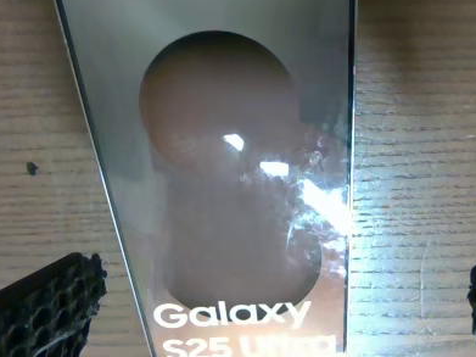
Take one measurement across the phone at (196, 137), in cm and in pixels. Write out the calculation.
True span ≈ 7.6 cm
Opposite edges: (91, 137), (352, 137)
Span in pixels = 352 − 91 = 261 px
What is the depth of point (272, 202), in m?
0.126
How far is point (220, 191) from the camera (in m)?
0.124
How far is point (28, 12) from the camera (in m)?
0.108
